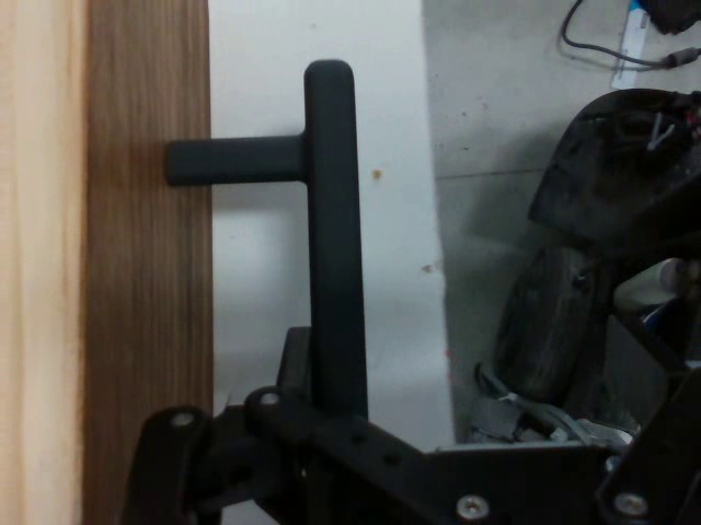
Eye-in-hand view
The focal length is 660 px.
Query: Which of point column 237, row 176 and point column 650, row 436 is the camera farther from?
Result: point column 237, row 176
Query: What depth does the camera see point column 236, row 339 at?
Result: 20.5 cm
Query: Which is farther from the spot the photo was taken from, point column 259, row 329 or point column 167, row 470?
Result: point column 259, row 329
